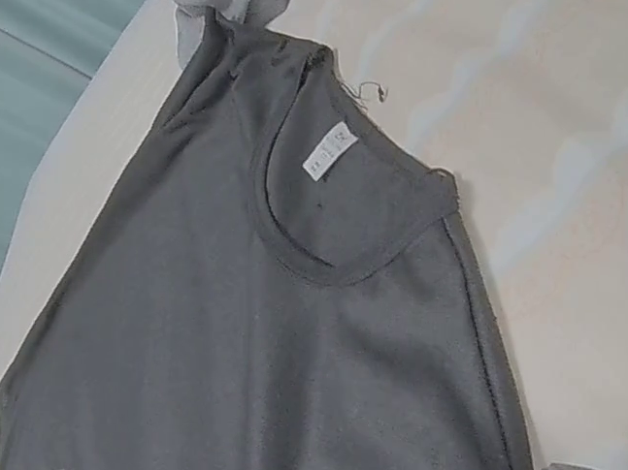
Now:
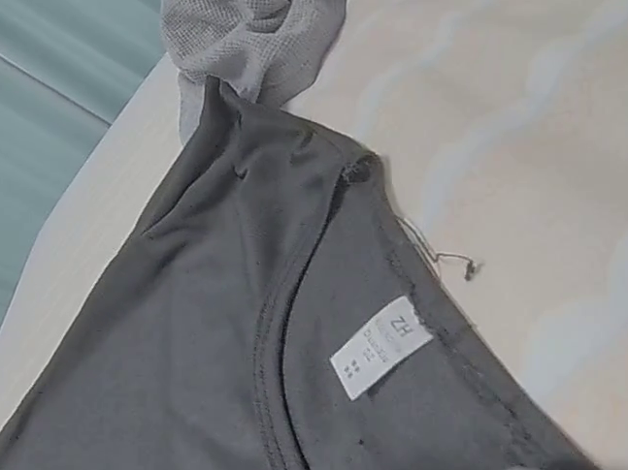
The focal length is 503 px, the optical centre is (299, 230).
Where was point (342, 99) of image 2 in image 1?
[305, 18]
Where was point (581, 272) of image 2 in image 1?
[436, 84]
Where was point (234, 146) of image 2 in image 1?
[229, 56]
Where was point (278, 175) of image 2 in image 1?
[262, 73]
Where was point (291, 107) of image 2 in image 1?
[270, 26]
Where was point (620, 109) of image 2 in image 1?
[464, 0]
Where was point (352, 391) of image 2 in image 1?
[316, 177]
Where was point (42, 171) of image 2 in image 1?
[28, 126]
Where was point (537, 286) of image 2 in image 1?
[414, 96]
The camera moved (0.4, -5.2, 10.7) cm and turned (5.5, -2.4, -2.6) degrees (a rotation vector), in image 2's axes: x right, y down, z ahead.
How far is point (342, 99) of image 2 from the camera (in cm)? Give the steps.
In image 1: (305, 18)
Lens distortion: too large to triangulate
Depth by eye ≈ 26.3 cm
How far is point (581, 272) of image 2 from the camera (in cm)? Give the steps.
In image 1: (436, 84)
Lens distortion: too large to triangulate
Depth by eye ≈ 11.5 cm
